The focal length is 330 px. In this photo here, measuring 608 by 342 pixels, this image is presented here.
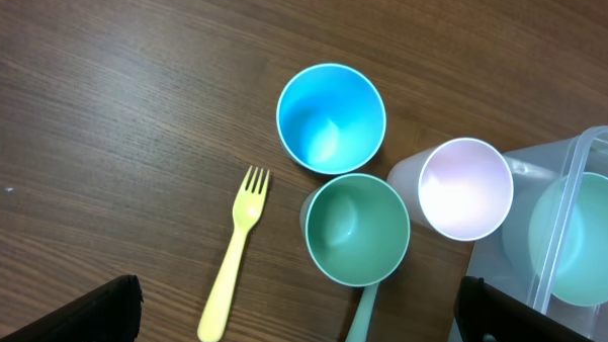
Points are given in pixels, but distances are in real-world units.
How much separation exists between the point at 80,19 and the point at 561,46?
483mm

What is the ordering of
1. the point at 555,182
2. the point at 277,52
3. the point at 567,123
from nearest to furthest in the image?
the point at 555,182 → the point at 277,52 → the point at 567,123

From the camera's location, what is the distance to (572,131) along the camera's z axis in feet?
1.17

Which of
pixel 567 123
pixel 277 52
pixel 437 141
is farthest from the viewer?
pixel 567 123

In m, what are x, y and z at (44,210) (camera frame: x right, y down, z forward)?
(-0.219, 0.034, 0.271)

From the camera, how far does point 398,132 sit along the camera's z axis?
0.33 metres

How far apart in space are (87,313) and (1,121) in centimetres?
29.3

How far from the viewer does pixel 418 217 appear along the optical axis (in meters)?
0.25

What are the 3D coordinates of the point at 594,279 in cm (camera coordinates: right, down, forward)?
(26.5, 9.9, 29.8)

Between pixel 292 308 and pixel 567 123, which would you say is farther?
pixel 567 123

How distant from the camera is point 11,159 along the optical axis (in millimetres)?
269

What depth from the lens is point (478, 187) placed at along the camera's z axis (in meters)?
0.27

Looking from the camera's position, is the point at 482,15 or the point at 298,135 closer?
the point at 298,135

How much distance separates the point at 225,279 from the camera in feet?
0.94

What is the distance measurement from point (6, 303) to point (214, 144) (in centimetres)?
21.4

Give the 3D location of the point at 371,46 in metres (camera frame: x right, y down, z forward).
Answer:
(0.067, -0.123, 0.325)

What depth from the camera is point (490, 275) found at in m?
0.29

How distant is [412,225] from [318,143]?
0.402ft

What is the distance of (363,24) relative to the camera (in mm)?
325

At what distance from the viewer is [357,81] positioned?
0.777ft

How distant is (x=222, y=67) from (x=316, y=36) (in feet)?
0.31

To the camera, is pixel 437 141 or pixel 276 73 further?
pixel 437 141
